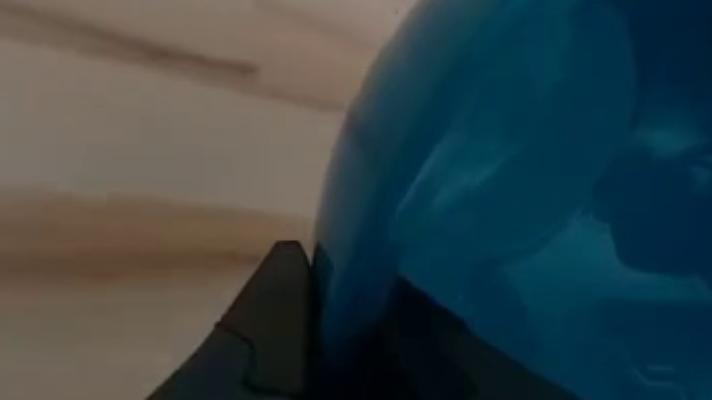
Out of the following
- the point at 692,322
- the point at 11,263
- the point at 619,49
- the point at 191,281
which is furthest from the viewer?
the point at 191,281

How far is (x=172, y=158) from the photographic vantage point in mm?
216

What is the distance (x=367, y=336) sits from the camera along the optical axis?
7.8 centimetres

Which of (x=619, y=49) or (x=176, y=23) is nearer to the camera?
(x=619, y=49)

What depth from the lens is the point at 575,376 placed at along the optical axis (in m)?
0.134

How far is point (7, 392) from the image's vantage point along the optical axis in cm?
17.8

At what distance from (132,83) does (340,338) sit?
0.515 ft

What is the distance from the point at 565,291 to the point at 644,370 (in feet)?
0.083

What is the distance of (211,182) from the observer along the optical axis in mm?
226

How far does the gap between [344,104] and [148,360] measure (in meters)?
0.126

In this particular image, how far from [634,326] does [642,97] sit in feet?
0.150

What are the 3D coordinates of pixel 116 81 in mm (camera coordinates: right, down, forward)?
(-79, -39, 205)

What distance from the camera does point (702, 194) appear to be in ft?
0.455

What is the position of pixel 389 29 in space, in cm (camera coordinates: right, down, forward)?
(1.4, -7.5, 28.7)

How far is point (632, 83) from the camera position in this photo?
12.3 cm

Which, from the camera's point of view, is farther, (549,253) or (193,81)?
(193,81)

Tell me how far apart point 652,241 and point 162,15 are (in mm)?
164

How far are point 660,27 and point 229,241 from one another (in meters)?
0.154

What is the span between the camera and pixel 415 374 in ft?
0.217

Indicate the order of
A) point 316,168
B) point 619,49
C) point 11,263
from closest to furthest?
point 619,49
point 11,263
point 316,168

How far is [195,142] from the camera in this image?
0.223 m

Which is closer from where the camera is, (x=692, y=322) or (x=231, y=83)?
(x=692, y=322)

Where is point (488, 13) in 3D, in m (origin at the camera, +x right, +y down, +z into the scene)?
(0.014, -0.020, 0.069)
